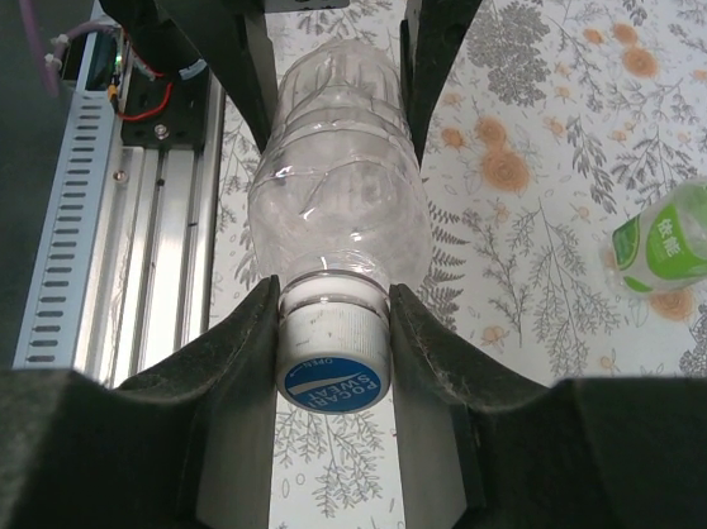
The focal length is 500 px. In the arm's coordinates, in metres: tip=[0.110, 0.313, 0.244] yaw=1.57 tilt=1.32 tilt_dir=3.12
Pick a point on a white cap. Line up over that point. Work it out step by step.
White cap: at (332, 365)
Spot straight below the gripper: (337, 293)
Gap right in the image ≈ -0.003 m
Gap up in the image ≈ -0.024 m
Image right, in the arm's axes = (cos(yaw), sin(yaw)) = (cos(1.57), sin(1.57)) = (0.001, 1.000)
Image up, in the arm's axes = (-sin(yaw), cos(yaw)) = (-1.000, 0.001)
Move = gap right × image right + gap up × image up = -0.003 × (0.001, 1.000) + (-0.024) × (-1.000, 0.001) = (0.024, -0.003) m
Target = tip + move = (0.110, 0.313) + (0.024, -0.003) = (0.134, 0.310) m
Length of the move = √(0.024² + (-0.003)²) = 0.024 m
Already lined up (within 0.02 m)? 0.024 ≥ 0.02, so no
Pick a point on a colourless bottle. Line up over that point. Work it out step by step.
Colourless bottle: at (338, 200)
Spot straight below the gripper: (337, 293)
Gap right in the image ≈ 0.000 m
Gap up in the image ≈ 0.031 m
Image right, in the arm's axes = (cos(yaw), sin(yaw)) = (cos(1.57), sin(1.57)) = (0.001, 1.000)
Image up, in the arm's axes = (-sin(yaw), cos(yaw)) = (-1.000, 0.001)
Move = gap right × image right + gap up × image up = 0.000 × (0.001, 1.000) + 0.031 × (-1.000, 0.001) = (-0.031, 0.000) m
Target = tip + move = (0.110, 0.313) + (-0.031, 0.000) = (0.079, 0.313) m
Length of the move = √((-0.031)² + 0.000²) = 0.031 m
Already lined up (within 0.02 m)? 0.031 ≥ 0.02, so no
